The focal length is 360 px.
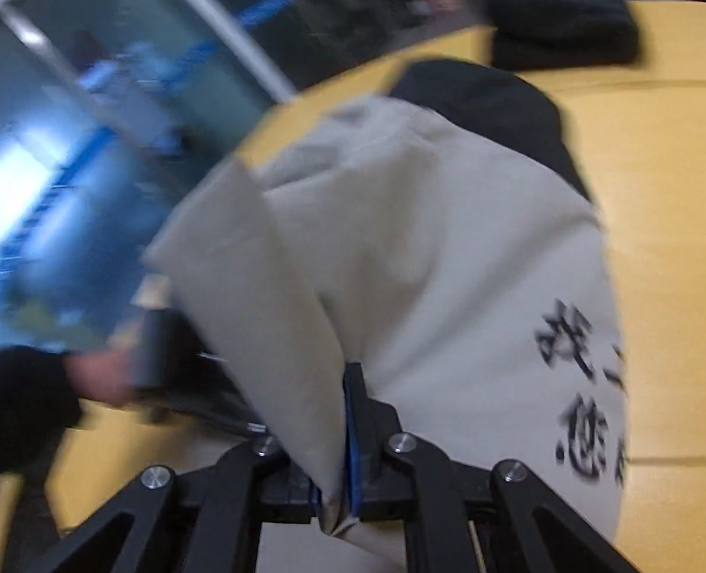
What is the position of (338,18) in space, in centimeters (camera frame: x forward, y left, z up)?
(243.4, 8.2, 230.1)

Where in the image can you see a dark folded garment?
[562,23]

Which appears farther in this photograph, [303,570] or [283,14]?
[283,14]

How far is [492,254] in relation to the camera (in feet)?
0.49

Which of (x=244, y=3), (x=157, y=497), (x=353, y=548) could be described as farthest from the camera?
(x=244, y=3)

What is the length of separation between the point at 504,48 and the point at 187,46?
2.09 meters

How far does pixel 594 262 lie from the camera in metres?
0.14

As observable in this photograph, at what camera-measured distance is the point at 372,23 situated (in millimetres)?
2778

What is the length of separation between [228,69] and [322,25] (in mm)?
1076

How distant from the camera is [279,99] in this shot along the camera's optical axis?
6.434 ft

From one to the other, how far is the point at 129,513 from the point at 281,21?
2786 millimetres

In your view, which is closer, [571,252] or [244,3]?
[571,252]

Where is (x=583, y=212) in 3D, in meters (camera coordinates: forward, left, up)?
(0.152, -0.119, 0.037)

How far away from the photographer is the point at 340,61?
8.067ft

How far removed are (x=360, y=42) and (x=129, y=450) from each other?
132.05 inches

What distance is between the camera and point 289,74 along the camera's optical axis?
207.8cm

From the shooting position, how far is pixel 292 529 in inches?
5.54

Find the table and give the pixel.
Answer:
(702, 233)

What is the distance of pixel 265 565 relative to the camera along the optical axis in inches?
5.20
